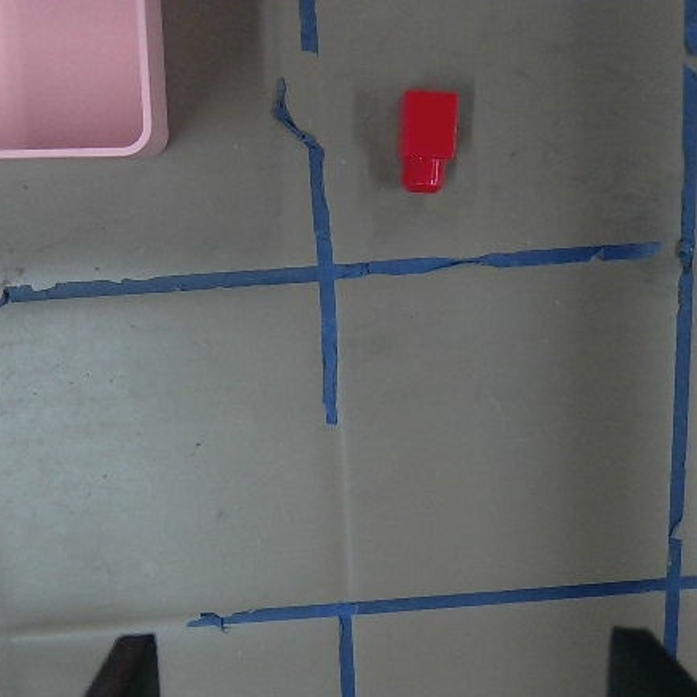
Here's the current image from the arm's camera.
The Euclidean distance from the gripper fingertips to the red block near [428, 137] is 34.5cm.
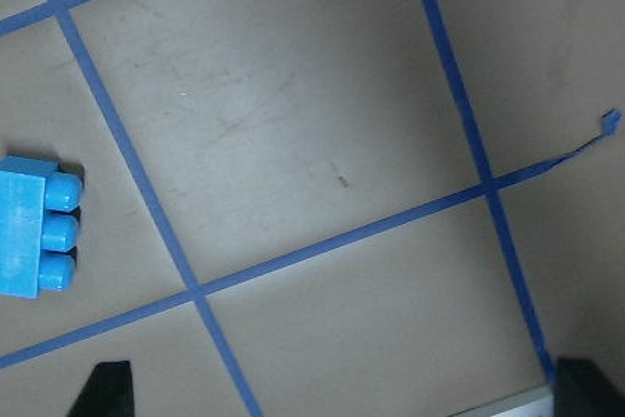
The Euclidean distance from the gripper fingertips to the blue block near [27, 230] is 34.0cm.
